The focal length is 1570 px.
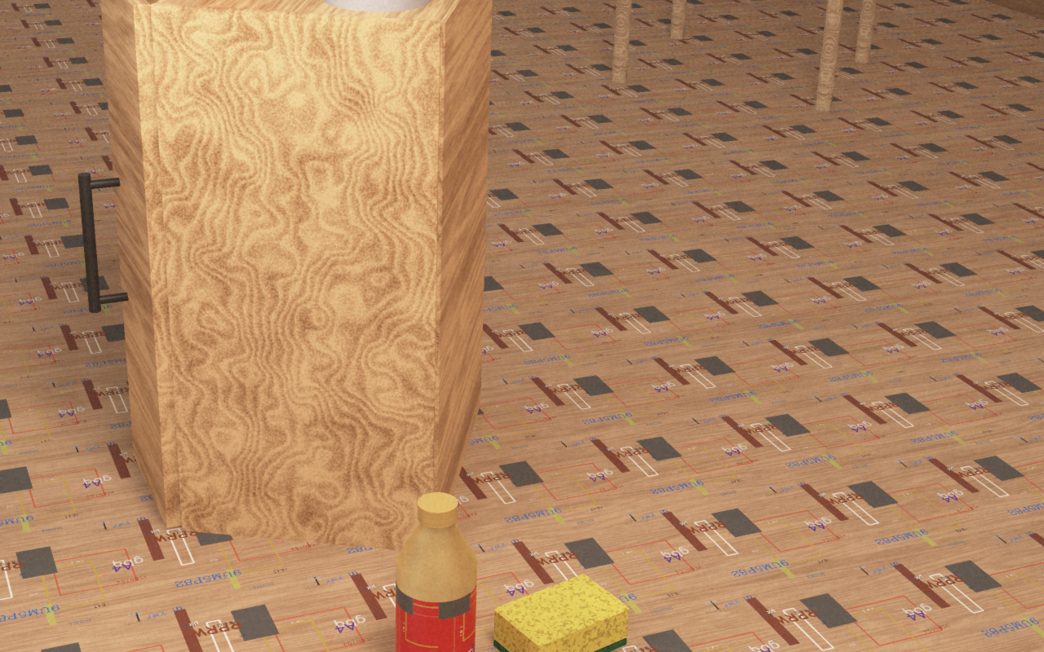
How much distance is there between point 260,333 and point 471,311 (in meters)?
0.260

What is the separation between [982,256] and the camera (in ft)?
7.027

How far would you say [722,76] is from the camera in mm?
2962

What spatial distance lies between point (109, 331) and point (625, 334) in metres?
0.602

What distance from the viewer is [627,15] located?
9.321ft

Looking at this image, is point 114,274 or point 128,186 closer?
point 128,186

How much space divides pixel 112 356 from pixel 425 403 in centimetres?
55.4

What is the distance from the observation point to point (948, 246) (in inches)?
85.49

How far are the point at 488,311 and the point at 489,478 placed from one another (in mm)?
408

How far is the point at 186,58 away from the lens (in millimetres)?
1246

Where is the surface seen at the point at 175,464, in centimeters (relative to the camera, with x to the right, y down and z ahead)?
(-30.9, 12.4, 140.3)

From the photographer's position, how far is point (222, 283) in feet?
4.339

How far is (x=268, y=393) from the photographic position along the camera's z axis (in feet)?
4.463

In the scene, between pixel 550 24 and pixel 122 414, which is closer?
pixel 122 414

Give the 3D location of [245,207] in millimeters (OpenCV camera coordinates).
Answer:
(-227, -98, 1292)

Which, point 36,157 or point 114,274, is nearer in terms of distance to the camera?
point 114,274

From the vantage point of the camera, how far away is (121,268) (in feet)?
4.788
